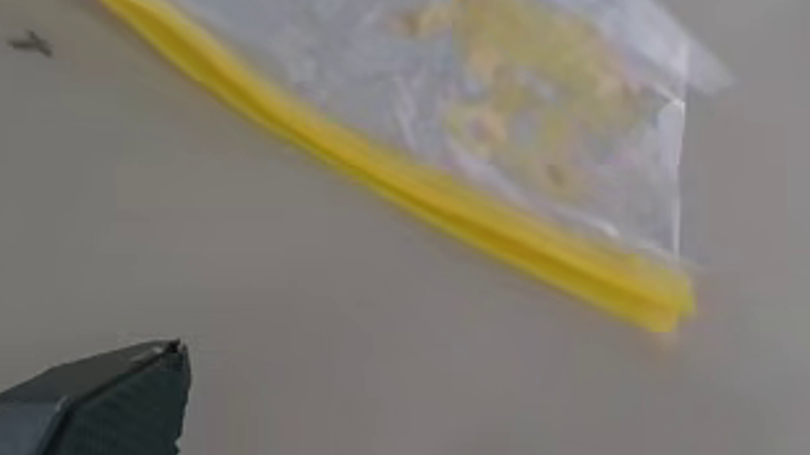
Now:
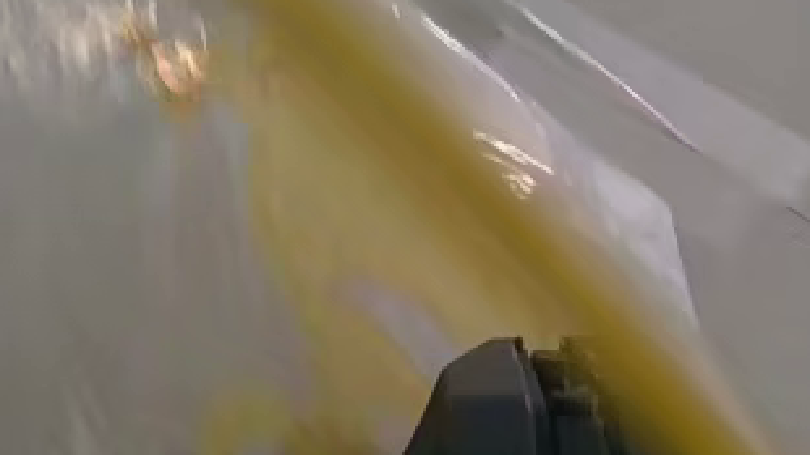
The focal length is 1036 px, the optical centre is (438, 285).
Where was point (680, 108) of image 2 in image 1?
[656, 40]
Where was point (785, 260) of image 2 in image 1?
[684, 125]
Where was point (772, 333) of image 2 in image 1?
[661, 149]
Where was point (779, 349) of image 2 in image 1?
[662, 156]
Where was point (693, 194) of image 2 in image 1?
[646, 81]
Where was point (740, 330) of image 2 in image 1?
[645, 141]
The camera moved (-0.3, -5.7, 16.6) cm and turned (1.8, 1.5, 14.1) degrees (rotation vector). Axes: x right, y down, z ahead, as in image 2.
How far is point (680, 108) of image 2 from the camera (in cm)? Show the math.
In image 1: (656, 40)
Lens distortion: small
Without the rotation = (656, 40) rotated by (-1.8, -1.5, -14.1) degrees = (565, 33)
Parallax in x = 565 - 680 = -115 px
Pixels from centre = 565 - 438 = 127 px
Depth = (focal length * move right - pixels from centre * move ahead) / parallax = (1036 * (-0.3) - 127 * 16.6) / (-115) = (-310.8 - 2108.2) / (-115) = -2419 / (-115) = 21.0 cm
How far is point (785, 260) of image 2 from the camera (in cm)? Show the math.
In image 1: (684, 125)
Lens distortion: small
Without the rotation = (684, 125) rotated by (-1.8, -1.5, -14.1) degrees = (613, 107)
Parallax in x = 613 - 785 = -172 px
Pixels from centre = 613 - 438 = 175 px
Depth = (focal length * move right - pixels from centre * move ahead) / parallax = (1036 * (-0.3) - 175 * 16.6) / (-172) = (-310.8 - 2905) / (-172) = -3215.8 / (-172) = 18.7 cm
